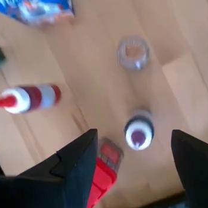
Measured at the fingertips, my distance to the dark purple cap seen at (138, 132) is 89mm.
